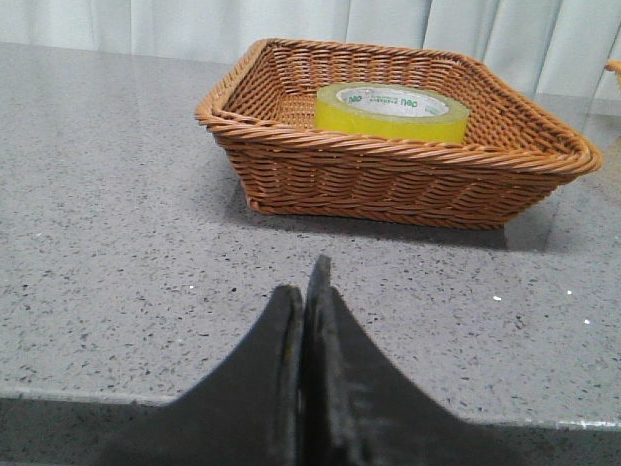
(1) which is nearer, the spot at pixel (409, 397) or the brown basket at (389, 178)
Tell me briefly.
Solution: Looks like the spot at pixel (409, 397).
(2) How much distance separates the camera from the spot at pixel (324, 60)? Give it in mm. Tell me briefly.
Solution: 552 millimeters, roughly.
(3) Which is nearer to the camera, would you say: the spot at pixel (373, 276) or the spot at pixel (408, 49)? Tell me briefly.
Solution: The spot at pixel (373, 276) is nearer.
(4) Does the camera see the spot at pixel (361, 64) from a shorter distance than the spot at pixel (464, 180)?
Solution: nope
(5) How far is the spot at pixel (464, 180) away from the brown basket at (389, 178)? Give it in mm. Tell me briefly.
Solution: Somewhere around 42 millimeters.
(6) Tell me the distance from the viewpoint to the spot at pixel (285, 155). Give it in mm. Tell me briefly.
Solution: It's roughly 272 millimeters from the lens.
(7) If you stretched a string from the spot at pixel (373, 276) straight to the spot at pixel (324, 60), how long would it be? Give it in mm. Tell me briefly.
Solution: 360 millimeters
